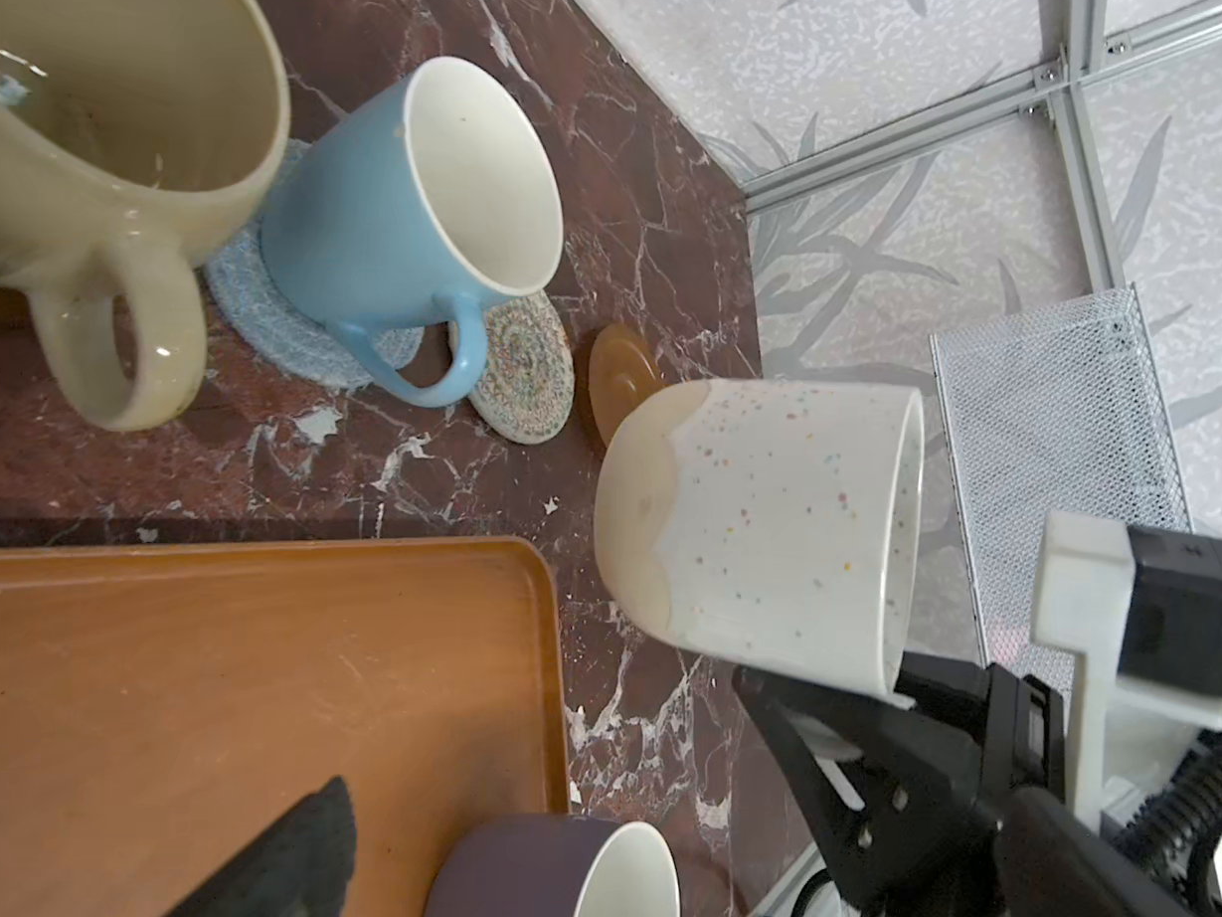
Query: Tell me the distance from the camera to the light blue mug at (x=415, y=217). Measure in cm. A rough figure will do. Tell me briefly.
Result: The light blue mug at (x=415, y=217) sits about 23 centimetres away.
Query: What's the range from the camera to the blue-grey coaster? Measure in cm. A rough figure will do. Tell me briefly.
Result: I'd estimate 28 centimetres.
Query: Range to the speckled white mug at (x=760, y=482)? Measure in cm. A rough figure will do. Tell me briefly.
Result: Close to 19 centimetres.
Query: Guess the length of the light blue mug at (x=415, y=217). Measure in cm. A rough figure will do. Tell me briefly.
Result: It comes to about 12 centimetres.
